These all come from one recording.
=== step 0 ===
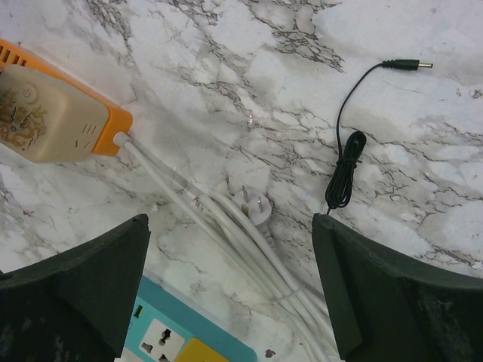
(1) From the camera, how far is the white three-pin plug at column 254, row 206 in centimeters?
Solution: 24.4 centimetres
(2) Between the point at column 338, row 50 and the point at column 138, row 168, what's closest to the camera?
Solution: The point at column 338, row 50
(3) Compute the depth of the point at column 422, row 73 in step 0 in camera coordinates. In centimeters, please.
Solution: 23.5 centimetres
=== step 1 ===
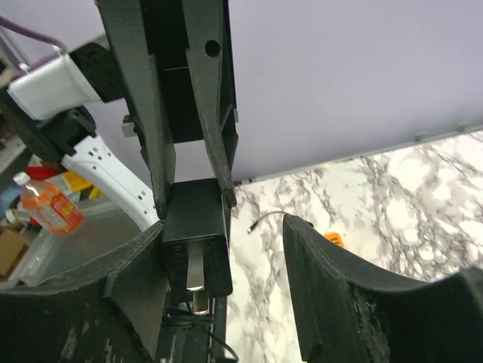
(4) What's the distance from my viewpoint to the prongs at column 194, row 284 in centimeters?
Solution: 10.5 centimetres
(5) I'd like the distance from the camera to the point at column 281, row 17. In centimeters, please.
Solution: 57.8 centimetres
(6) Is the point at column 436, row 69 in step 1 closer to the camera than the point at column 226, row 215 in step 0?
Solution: No
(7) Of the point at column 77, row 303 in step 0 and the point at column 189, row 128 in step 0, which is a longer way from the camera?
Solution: The point at column 189, row 128 in step 0
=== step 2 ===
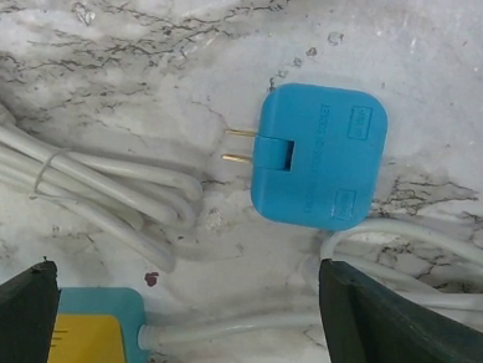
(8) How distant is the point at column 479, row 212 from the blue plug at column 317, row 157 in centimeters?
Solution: 8.6 centimetres
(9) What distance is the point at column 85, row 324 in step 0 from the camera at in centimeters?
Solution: 8.7 centimetres
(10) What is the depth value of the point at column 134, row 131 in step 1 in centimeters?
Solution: 19.3 centimetres
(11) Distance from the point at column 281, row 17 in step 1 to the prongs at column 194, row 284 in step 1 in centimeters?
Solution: 60.3 centimetres
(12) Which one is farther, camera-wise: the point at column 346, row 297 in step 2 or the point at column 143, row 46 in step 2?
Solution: The point at column 143, row 46 in step 2
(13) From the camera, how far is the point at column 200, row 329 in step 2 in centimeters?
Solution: 26.6 centimetres
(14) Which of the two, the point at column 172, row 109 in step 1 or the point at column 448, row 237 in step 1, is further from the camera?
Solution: The point at column 448, row 237 in step 1
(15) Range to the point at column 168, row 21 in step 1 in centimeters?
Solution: 16.3 centimetres
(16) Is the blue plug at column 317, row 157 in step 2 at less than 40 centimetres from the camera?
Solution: Yes
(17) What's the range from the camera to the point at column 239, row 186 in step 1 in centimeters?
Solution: 78.8 centimetres
